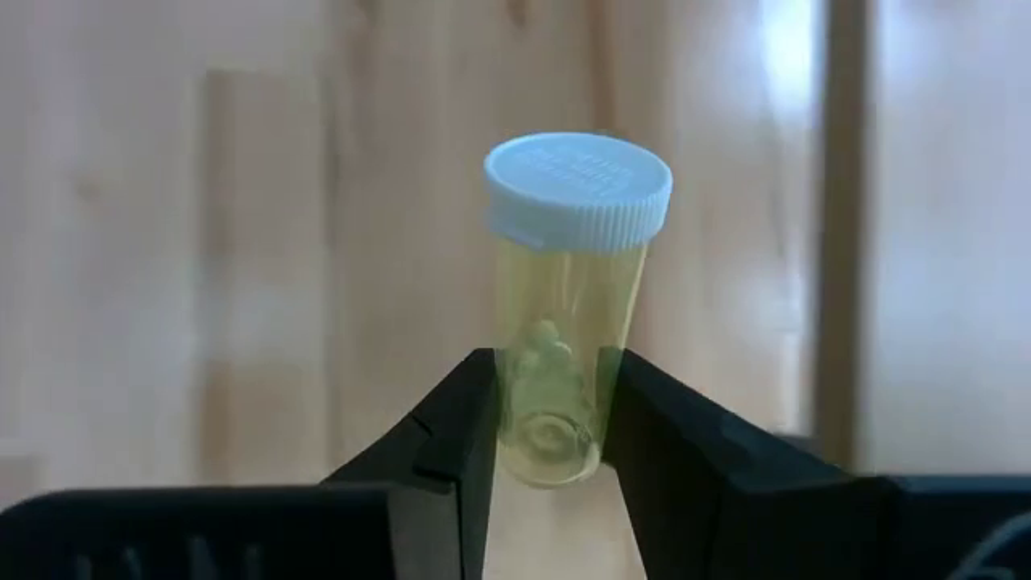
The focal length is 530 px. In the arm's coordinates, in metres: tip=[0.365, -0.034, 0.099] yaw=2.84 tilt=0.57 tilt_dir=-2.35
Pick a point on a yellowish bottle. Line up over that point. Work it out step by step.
Yellowish bottle: pixel (582, 186)
Going straight down, the gripper lands at: (463, 367)
Offset right in the picture ≈ -0.013 m (measured parallel to the ground, though from here the point appears right of the landing spot)
Offset up in the picture ≈ 0.026 m
Picture right, in the arm's axes = (cos(yaw), sin(yaw)) = (cos(2.84), sin(2.84)) = (-0.955, 0.297)
Picture up, in the arm's axes = (-sin(yaw), cos(yaw)) = (-0.297, -0.955)
Move = offset right × picture right + offset up × picture up = -0.013 × (-0.955, 0.297) + 0.026 × (-0.297, -0.955) = (0.005, -0.029) m
Goal = tip + move = (0.365, -0.034) + (0.005, -0.029) = (0.370, -0.063) m
Distance to move = √(0.005² + (-0.029)²) = 0.029 m
Lined up before moving (within 0.02 m)? 0.029 ≥ 0.02, so no
